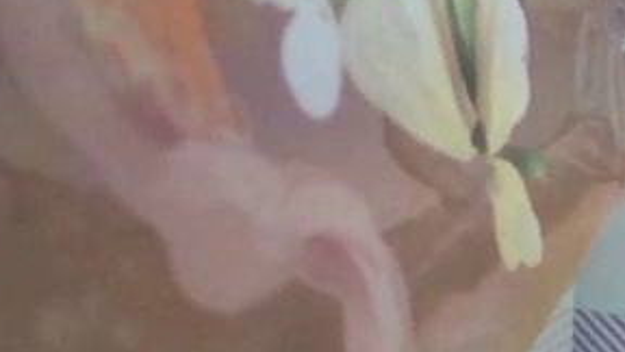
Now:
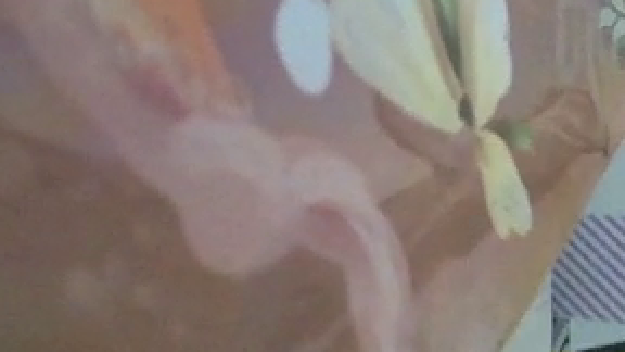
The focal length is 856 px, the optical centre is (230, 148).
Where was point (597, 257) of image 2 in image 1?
out of view
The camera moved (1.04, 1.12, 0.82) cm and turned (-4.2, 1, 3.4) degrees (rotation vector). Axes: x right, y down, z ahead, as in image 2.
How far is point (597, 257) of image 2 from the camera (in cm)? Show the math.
In image 1: out of view, so can't triangulate
Depth by eye ≈ 65.6 cm
